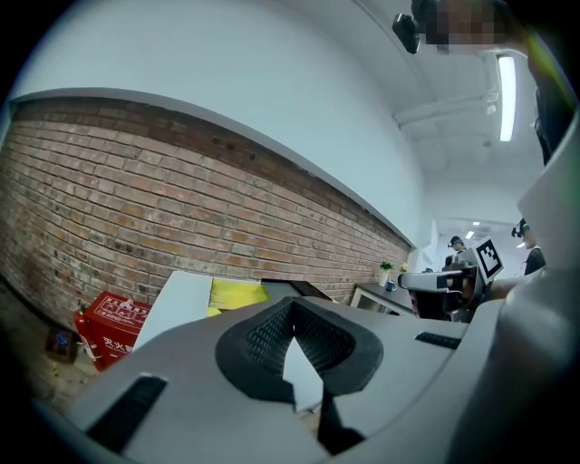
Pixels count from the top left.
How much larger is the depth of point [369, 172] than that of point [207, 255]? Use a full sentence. The depth gap between point [207, 255] and the farther point [369, 172] is 33.1 centimeters.
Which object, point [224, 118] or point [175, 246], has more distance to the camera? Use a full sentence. From the camera's viewpoint, the farther of point [224, 118] and point [175, 246] is point [175, 246].
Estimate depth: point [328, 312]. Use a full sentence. Point [328, 312] appears at a camera distance of 7.6 centimeters.
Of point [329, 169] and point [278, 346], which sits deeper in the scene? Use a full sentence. Looking at point [329, 169] and point [278, 346], the one further back is point [329, 169].
